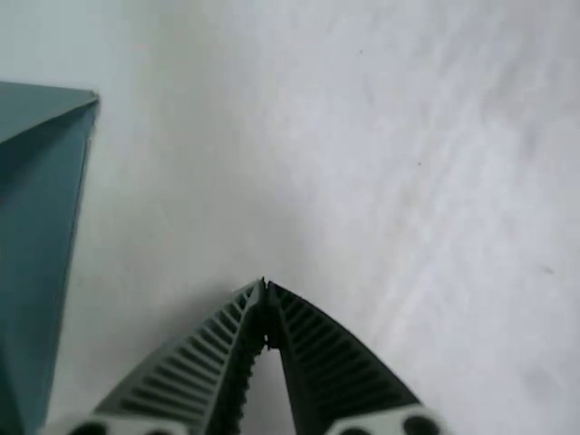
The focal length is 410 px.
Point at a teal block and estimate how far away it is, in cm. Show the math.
Location: (37, 227)
Edge pixels: (49, 86), (49, 398)
Size in the image = 398 − 86 = 312 px
Real size ≈ 12.6 cm
Distance = focal length × real size / size in the image = 410 × 12.6 / 312 = 16.6 cm
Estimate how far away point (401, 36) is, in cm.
13.5
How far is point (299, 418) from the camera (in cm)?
8.6
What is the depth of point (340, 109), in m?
0.139
